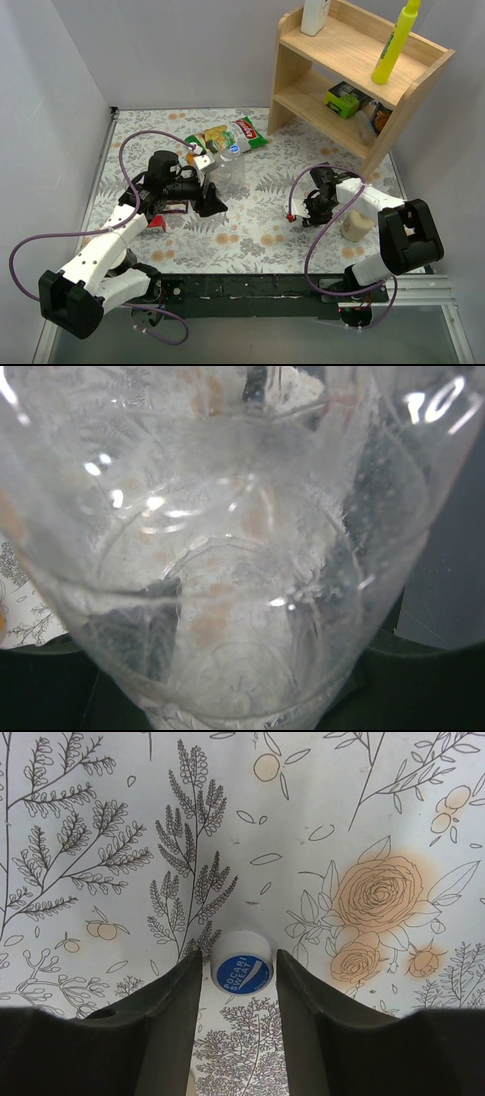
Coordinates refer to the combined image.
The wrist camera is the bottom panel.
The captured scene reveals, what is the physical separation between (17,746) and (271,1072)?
22.1cm

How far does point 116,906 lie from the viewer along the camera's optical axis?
13.3cm

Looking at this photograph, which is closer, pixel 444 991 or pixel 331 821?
pixel 331 821

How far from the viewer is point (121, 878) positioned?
0.127 metres

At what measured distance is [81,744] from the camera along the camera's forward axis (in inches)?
3.96

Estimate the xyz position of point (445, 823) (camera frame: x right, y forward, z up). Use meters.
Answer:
(0.083, 0.124, 0.037)

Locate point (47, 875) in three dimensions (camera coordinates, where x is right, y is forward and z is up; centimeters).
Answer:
(-8.1, 12.4, 1.6)

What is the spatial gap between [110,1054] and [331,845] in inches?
4.30

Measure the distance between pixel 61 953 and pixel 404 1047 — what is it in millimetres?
153

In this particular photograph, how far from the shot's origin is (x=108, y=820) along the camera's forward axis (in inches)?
4.50

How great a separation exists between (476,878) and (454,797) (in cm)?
4.3

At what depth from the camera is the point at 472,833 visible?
12.7 cm

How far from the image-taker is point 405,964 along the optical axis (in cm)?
16.4

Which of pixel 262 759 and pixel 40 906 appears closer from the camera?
pixel 262 759

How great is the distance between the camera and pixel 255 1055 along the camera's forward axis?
0.198 m

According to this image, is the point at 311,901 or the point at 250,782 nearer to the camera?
the point at 250,782

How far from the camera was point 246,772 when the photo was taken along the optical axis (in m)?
0.109
